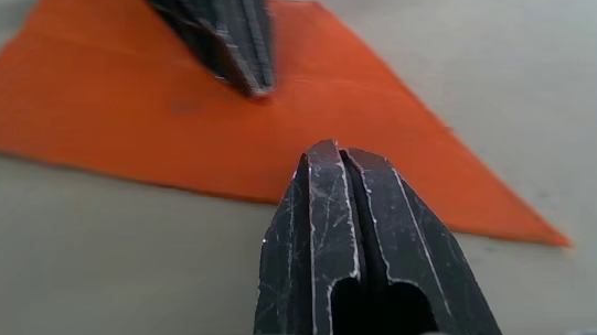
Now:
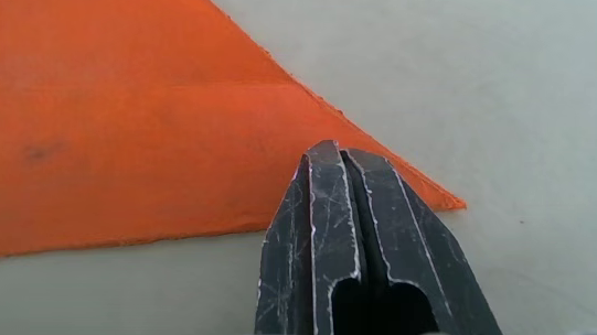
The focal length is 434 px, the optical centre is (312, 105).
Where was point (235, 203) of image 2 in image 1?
hidden
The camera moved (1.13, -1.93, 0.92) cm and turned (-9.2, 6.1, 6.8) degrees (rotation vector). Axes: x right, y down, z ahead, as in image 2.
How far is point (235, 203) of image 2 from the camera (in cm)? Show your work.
Same point in image 1: hidden, so can't triangulate
Depth by eye: about 9.8 cm
